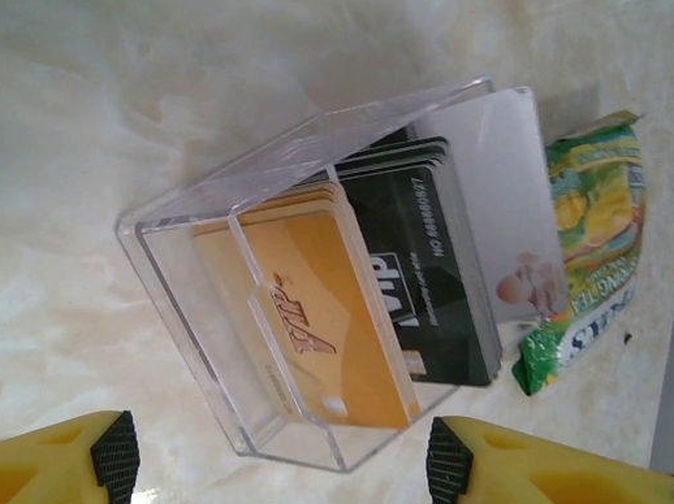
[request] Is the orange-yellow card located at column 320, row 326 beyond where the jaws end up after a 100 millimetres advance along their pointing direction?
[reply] no
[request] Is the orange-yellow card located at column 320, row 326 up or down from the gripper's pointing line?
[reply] down
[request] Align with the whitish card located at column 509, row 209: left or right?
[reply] right
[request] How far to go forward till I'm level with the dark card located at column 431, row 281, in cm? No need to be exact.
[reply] 8 centimetres
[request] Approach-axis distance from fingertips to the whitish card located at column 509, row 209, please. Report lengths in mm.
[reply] 96 millimetres
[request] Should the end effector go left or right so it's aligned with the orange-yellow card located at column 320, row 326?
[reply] right
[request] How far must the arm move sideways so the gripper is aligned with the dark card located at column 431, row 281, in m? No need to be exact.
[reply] right 0.05 metres
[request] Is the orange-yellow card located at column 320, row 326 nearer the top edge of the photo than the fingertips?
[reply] yes
